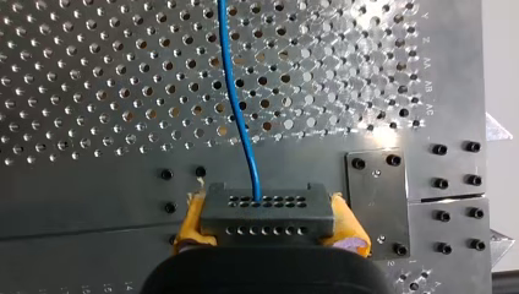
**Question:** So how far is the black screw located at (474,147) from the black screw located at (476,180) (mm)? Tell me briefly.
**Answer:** roughly 30 millimeters

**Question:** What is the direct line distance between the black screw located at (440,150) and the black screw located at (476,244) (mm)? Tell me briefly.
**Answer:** It's about 91 millimeters.

